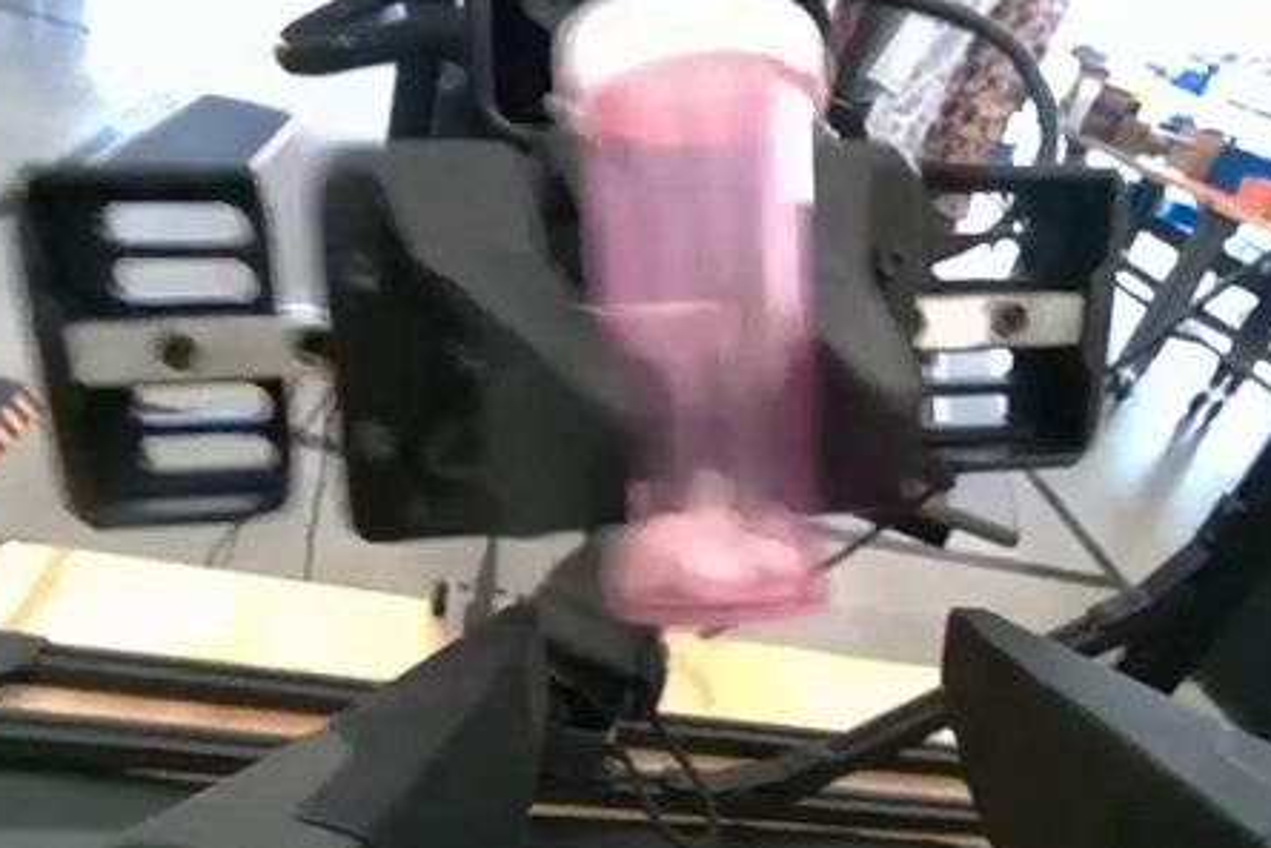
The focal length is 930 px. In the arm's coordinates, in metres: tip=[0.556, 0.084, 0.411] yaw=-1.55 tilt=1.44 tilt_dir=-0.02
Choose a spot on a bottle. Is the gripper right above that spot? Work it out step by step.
Bottle: at (699, 316)
Going straight down, the gripper lands at: (740, 660)
Offset right in the picture ≈ -0.016 m
Offset up in the picture ≈ 0.001 m
Picture right, in the arm's axes = (cos(yaw), sin(yaw)) = (cos(-1.55), sin(-1.55)) = (0.021, -1.000)
Picture up, in the arm's axes = (-sin(yaw), cos(yaw)) = (1.000, 0.021)
Move = offset right * picture right + offset up * picture up = -0.016 * (0.021, -1.000) + 0.001 * (1.000, 0.021) = (0.001, 0.016) m
Goal = tip + move = (0.556, 0.084) + (0.001, 0.016) = (0.557, 0.100) m
Length of the move = sqrt(0.001^2 + 0.016^2) = 0.016 m
Lined up (within 0.02 m)? 0.016 < 0.02, so yes
